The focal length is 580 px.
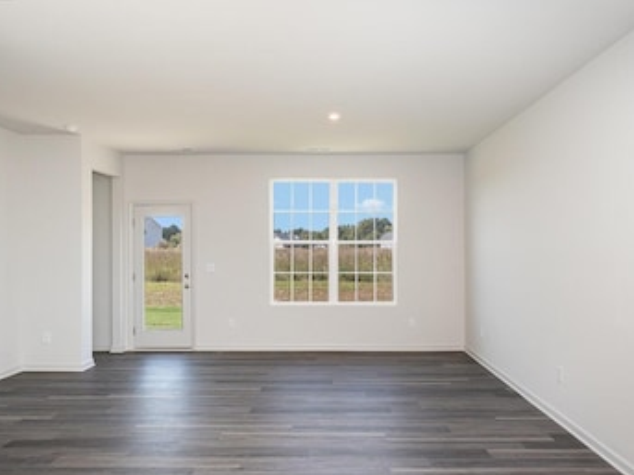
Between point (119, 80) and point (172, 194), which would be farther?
point (172, 194)

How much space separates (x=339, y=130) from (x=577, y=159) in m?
2.66

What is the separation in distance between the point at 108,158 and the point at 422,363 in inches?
180

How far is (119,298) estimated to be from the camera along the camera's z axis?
25.0 feet

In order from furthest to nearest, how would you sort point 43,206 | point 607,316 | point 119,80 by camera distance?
point 43,206 > point 119,80 > point 607,316

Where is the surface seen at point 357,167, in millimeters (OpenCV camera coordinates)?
(550, -929, 7807)

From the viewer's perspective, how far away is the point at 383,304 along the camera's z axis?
7787 mm

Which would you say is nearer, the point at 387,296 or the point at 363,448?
the point at 363,448

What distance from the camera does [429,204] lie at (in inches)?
306

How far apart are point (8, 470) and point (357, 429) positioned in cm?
230

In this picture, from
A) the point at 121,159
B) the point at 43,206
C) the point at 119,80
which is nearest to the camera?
the point at 119,80

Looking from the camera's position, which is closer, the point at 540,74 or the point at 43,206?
the point at 540,74

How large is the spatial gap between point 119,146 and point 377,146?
3157mm

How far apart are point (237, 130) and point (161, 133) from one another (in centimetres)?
87

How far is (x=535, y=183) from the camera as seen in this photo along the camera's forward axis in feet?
16.6

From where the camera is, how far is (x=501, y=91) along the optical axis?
15.4 ft

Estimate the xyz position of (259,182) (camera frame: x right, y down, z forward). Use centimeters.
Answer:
(-75, -73, 779)

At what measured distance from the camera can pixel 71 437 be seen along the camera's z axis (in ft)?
13.8

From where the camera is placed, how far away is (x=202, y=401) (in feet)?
16.8

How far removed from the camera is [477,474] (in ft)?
11.1

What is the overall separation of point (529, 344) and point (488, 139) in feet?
8.12

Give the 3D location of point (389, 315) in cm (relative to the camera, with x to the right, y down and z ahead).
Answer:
(97, 105, 776)

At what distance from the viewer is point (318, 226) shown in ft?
25.9
